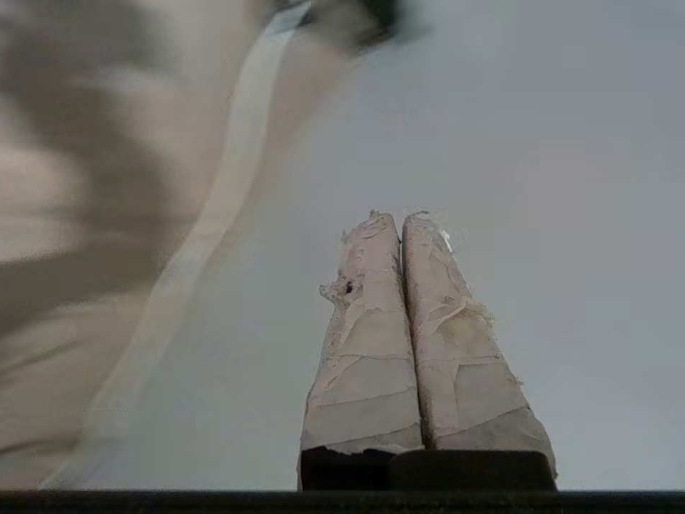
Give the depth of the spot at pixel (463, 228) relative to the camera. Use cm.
53.6cm
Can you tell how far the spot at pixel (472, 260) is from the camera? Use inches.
20.5in
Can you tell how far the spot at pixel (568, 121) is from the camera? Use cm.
49.3cm
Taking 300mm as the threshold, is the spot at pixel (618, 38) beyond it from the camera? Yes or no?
yes
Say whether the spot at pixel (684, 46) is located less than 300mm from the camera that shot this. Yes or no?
no
